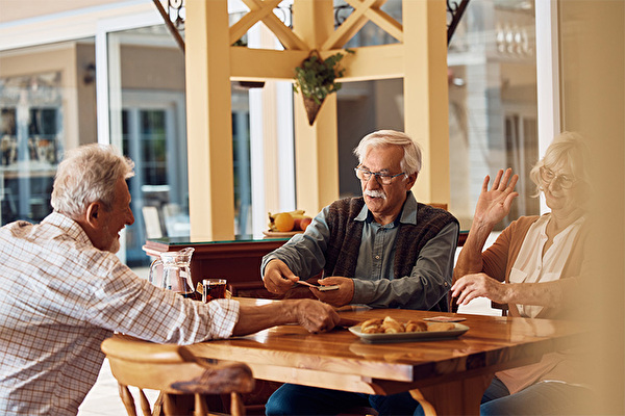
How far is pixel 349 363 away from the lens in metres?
1.59

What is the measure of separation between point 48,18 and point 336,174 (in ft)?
13.7

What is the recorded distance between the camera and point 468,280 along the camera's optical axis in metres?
2.25

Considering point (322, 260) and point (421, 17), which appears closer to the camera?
point (322, 260)

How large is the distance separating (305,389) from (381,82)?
16.5ft

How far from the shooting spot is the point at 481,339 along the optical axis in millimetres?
1818

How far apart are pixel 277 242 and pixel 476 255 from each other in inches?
53.6

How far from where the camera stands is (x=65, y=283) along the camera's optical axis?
1765 millimetres

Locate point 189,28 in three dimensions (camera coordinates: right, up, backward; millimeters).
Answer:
(-761, 1107, -4668)

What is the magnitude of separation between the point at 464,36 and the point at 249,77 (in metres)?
2.72

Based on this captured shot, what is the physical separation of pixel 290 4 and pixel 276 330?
4419mm

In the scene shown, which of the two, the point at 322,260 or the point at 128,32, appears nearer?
the point at 322,260

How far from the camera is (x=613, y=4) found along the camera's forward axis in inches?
17.8

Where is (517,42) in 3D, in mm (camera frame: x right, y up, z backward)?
(1674, 1359, -6195)

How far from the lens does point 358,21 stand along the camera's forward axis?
4992 millimetres

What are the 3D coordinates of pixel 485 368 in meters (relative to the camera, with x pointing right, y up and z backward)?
(0.40, -0.37, -1.73)

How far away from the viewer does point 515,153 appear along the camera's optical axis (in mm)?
6512

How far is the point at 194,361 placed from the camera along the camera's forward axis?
1.41 m

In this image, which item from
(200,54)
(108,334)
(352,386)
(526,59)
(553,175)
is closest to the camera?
(352,386)

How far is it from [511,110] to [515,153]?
1.24 ft

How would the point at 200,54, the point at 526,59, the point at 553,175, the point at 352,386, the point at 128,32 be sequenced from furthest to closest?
the point at 128,32 > the point at 526,59 > the point at 200,54 > the point at 553,175 > the point at 352,386

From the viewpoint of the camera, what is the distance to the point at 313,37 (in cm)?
504

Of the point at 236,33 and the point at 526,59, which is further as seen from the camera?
the point at 526,59
